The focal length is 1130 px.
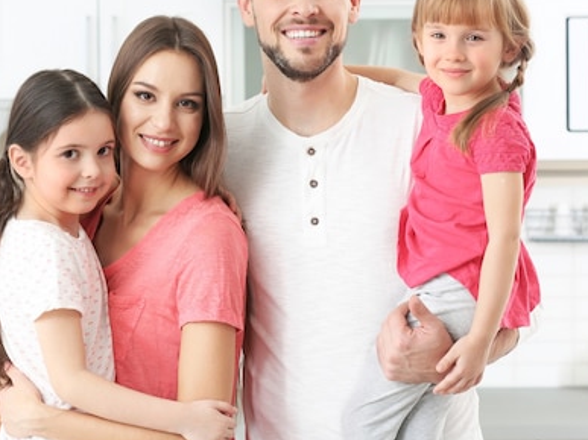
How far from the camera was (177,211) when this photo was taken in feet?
5.60

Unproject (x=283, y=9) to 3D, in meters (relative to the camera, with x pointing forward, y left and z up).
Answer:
(1.79, 0.02, 0.33)

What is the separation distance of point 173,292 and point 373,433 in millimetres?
380

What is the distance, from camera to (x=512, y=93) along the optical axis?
172 centimetres

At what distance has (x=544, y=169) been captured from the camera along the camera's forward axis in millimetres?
3530

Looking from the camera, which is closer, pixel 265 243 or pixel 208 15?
pixel 265 243

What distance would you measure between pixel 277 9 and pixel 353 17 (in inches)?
6.4

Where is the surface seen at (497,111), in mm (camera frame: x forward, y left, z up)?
(1664, -296, 158)

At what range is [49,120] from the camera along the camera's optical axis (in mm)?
1633

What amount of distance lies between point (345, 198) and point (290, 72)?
22cm

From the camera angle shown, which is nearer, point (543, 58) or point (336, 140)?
point (336, 140)

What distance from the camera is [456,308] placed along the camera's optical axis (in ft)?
5.67

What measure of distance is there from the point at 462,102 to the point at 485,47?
9 cm

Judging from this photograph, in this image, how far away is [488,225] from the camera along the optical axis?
5.42 ft

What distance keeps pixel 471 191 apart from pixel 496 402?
171 centimetres

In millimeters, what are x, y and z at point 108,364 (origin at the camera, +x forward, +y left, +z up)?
(1680, 277, -217)

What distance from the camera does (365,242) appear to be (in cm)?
181

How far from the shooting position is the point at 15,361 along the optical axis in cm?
166

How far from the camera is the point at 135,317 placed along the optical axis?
1672 millimetres

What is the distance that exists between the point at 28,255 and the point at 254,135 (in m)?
0.47

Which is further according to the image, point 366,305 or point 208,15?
point 208,15
